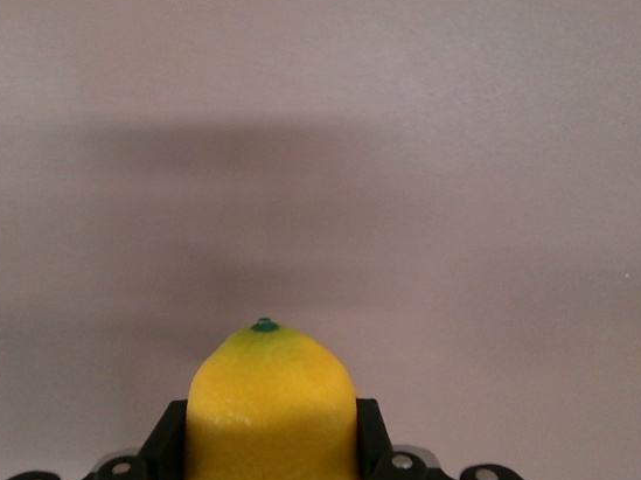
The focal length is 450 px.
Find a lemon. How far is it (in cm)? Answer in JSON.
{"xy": [272, 405], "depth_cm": 12.4}
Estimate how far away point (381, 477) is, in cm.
10.8
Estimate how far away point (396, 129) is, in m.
0.275
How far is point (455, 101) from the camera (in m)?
0.268
